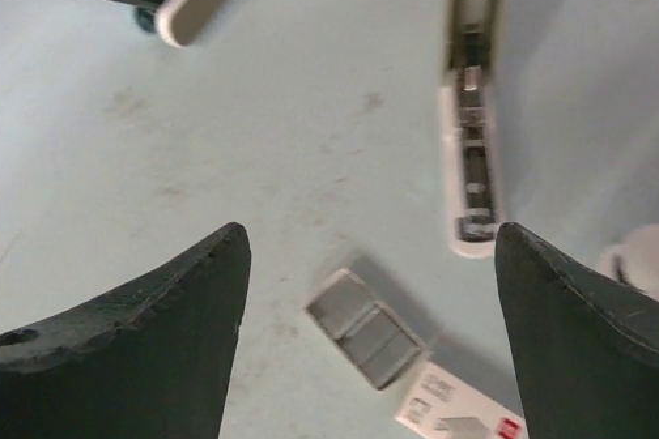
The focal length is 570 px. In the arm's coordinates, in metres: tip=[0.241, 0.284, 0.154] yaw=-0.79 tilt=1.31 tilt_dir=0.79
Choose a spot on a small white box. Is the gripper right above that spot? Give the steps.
Small white box: pixel (450, 413)
Going straight down, the gripper lands at: (387, 320)
Error right in the image: about 0.027 m
Error up in the image: about -0.042 m
Image right, in the arm's axes = (cos(yaw), sin(yaw)) = (cos(-0.79), sin(-0.79)) = (0.704, -0.710)
Image up, in the arm's axes = (-sin(yaw), cos(yaw)) = (0.710, 0.704)
Move = error right * image right + error up * image up = 0.027 * (0.704, -0.710) + (-0.042) * (0.710, 0.704) = (-0.011, -0.049) m
Target = tip + move = (0.241, 0.284) + (-0.011, -0.049) = (0.230, 0.235) m
Distance to move = sqrt((-0.011)^2 + (-0.049)^2) = 0.050 m
Lined up (within 0.02 m)? 0.050 >= 0.02, so no
